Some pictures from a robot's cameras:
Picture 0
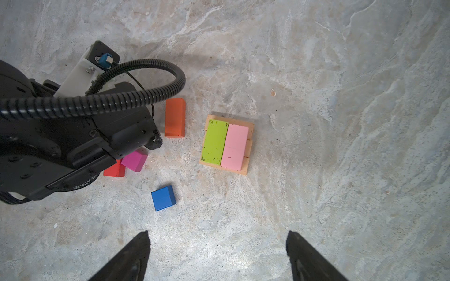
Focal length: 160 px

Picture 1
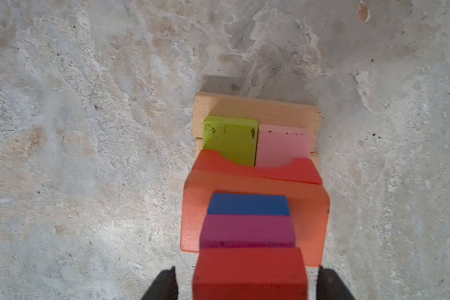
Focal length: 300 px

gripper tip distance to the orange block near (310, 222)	4.0 cm.
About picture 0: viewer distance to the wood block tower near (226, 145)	22.6 cm.
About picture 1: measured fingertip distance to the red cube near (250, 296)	1.8 cm.
